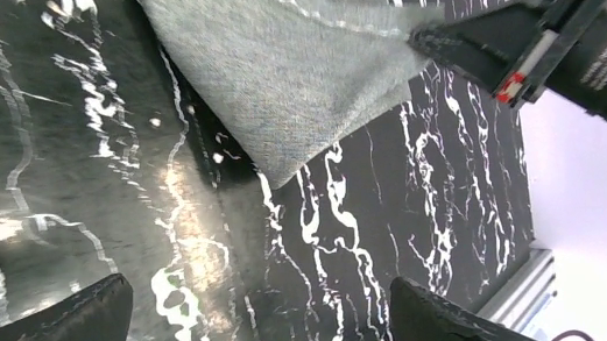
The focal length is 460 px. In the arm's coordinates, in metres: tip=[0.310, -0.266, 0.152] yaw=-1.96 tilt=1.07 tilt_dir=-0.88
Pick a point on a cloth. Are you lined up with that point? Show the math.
Cloth: pixel (287, 36)
Going straight down, the gripper lands at: (101, 266)
Error right in the picture ≈ 0.109 m
Error up in the picture ≈ 0.154 m
Picture right, in the arm's axes = (cos(yaw), sin(yaw)) = (cos(-1.96), sin(-1.96)) = (-0.379, -0.925)
Picture up, in the arm's axes = (-sin(yaw), cos(yaw)) = (0.925, -0.379)
Move = error right * picture right + error up * picture up = 0.109 * (-0.379, -0.925) + 0.154 * (0.925, -0.379) = (0.101, -0.159) m
Target = tip + move = (0.310, -0.266) + (0.101, -0.159) = (0.411, -0.425) m
Length of the move = sqrt(0.101^2 + (-0.159)^2) = 0.188 m
Lined up (within 0.02 m)? 0.188 >= 0.02, so no
